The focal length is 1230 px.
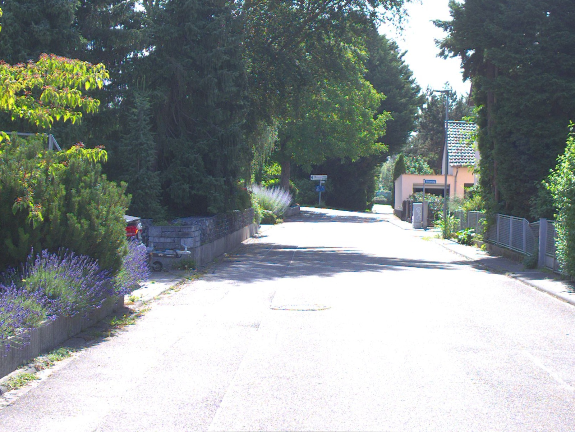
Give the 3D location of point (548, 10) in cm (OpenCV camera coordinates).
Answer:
(647, -505, 3047)

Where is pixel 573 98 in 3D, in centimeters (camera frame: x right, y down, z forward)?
(715, -290, 3073)

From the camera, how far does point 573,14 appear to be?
31.0 m

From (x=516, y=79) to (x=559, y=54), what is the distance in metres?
1.29

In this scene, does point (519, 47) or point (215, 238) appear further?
point (519, 47)

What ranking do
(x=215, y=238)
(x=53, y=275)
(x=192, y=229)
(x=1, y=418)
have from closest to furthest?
1. (x=1, y=418)
2. (x=53, y=275)
3. (x=192, y=229)
4. (x=215, y=238)

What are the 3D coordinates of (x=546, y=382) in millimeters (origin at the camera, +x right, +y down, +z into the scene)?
(2082, 1324, 9888)

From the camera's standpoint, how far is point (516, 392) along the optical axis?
934 centimetres

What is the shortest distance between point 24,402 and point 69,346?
2.69 metres

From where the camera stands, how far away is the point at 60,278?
11.5 meters

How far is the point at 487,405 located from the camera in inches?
340

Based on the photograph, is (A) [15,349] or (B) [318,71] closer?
(A) [15,349]

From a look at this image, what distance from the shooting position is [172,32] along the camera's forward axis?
91.3ft

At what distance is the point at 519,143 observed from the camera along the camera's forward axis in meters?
31.6

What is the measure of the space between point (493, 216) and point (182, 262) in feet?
41.8

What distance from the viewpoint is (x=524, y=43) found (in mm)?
30805

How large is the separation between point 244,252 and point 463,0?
958 centimetres

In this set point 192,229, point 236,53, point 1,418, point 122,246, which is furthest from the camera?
point 236,53

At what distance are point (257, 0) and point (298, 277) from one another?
41.3 ft

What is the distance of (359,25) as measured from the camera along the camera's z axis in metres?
33.8

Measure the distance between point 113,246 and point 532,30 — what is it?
2033cm

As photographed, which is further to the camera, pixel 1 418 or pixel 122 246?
pixel 122 246

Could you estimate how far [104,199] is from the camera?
12873 mm
